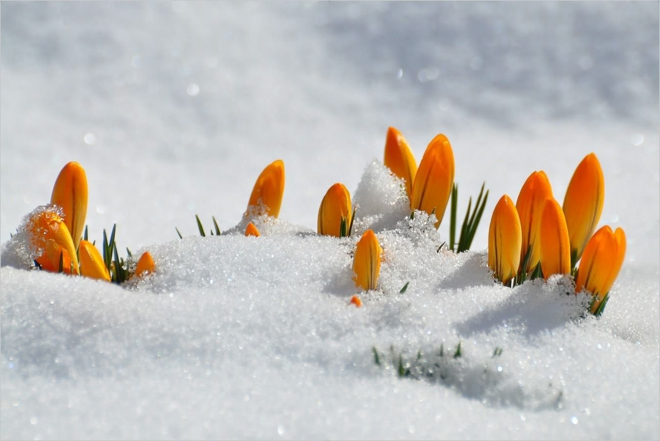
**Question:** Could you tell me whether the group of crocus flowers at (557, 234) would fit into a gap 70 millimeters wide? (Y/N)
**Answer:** Y

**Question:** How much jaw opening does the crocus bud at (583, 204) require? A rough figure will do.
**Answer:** 13 millimeters

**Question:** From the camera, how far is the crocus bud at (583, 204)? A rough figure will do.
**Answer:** 388 millimeters

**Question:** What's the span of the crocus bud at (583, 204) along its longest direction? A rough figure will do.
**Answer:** 38 millimeters

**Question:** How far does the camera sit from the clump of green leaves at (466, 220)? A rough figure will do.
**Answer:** 423 millimeters

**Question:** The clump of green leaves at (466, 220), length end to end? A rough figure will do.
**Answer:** 28 millimeters

